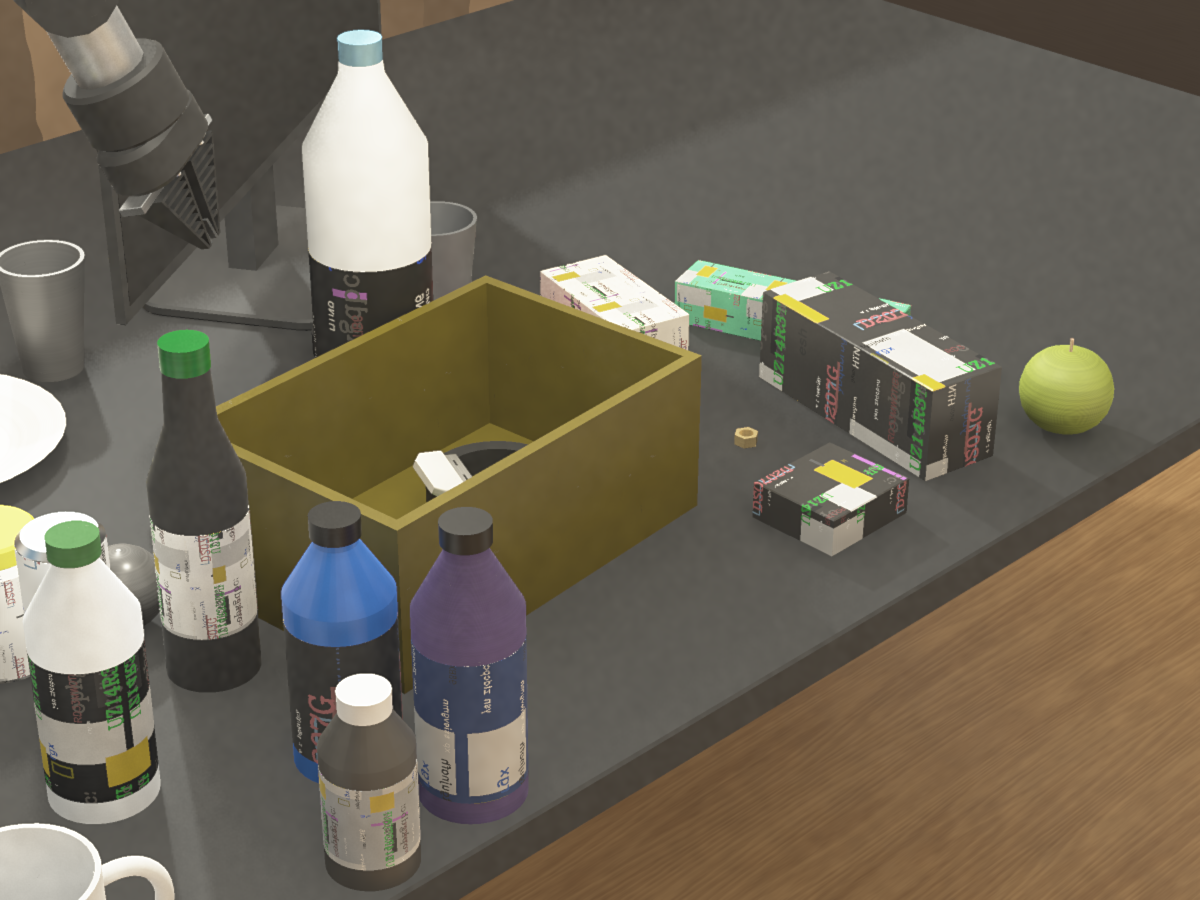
Range to the nut located at [746, 437]? Roughly is fine. Reply in plain English.
Answer: That's 1.7 m.
Measured from the camera, is pixel [469, 254] farther than the bottle located at [336, 625]? True or false?
Answer: True
What is the distance between the camera and pixel [1100, 283]? Roughly is fine. Reply in plain English.
Answer: About 2.0 m from the camera.
What's the z-distance of the cup located at [45, 307] from the camera? Roughly is fine. Reply in plain English.
Answer: The cup located at [45, 307] sits about 1.8 m away.
